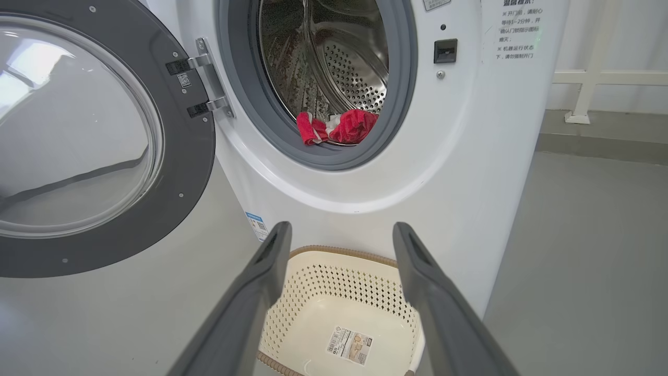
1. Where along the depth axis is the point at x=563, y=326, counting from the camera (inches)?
17.8 in
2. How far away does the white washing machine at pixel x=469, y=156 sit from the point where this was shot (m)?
0.289 m
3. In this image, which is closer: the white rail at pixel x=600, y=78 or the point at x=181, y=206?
the point at x=181, y=206
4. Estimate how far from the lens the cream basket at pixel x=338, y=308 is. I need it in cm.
56.8 cm
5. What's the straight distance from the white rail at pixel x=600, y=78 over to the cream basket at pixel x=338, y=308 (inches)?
45.4 in
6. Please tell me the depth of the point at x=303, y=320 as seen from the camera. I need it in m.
0.562 m
